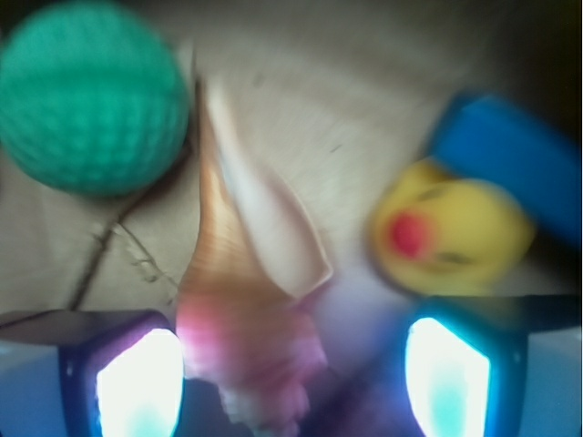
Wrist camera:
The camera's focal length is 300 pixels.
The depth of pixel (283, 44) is 11.4 cm.
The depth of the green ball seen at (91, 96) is 7.9 cm.
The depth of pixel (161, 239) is 11.5 cm.
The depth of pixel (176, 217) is 11.6 cm.
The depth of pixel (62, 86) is 7.7 cm.
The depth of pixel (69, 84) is 7.7 cm.
